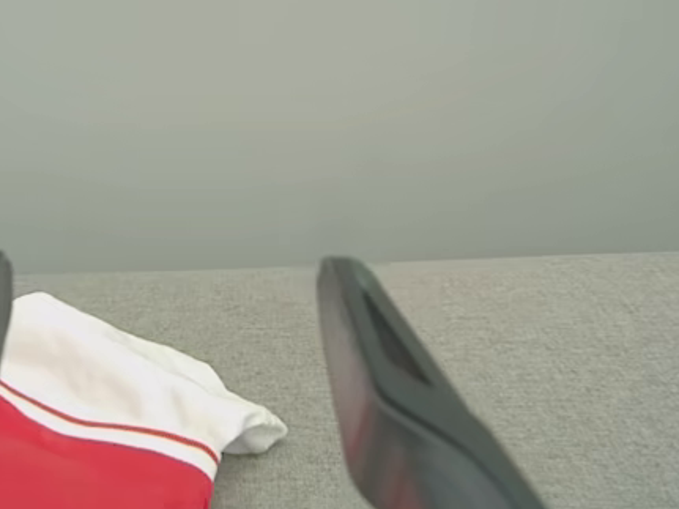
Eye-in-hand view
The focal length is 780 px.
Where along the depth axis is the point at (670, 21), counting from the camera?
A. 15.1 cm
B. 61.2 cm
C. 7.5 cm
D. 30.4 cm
B.
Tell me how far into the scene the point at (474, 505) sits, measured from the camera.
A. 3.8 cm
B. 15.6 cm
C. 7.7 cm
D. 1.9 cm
C.
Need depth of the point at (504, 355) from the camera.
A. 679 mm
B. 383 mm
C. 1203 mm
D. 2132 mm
B.
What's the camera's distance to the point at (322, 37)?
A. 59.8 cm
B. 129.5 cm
A.
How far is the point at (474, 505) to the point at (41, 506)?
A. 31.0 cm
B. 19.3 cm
B.
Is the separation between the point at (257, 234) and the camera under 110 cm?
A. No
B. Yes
B.
